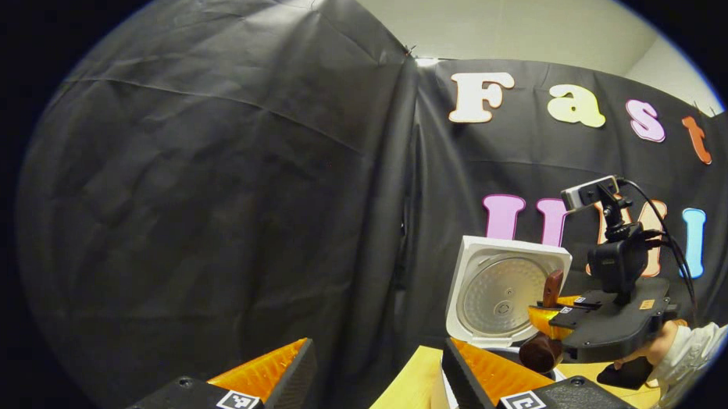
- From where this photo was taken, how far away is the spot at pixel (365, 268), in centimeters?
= 72.7
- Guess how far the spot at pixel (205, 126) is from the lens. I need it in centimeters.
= 28.8
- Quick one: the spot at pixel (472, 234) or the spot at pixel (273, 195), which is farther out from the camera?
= spot at pixel (472, 234)
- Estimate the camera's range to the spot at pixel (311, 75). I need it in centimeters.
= 45.4
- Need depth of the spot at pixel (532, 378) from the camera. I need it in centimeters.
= 6.6
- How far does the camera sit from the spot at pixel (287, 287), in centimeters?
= 44.7
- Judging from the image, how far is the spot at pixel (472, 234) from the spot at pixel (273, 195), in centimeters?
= 69.2
